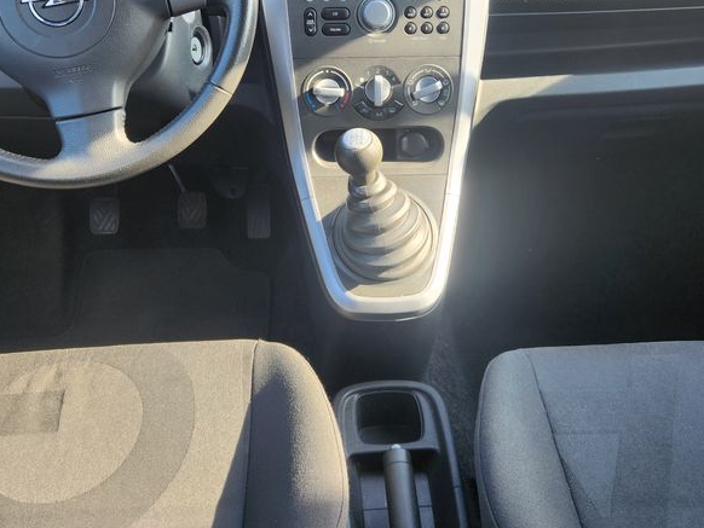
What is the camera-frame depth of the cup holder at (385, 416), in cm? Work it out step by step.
Edge pixels: (356, 417), (422, 417)
Real span across the line of sight ≈ 7.7 cm
Span in the image = 422 − 356 = 66 px
Focal length ≈ 820 px
Distance from the camera = focal length × real span ÷ span in the image = 820 × 7.7 ÷ 66 = 95.7 cm
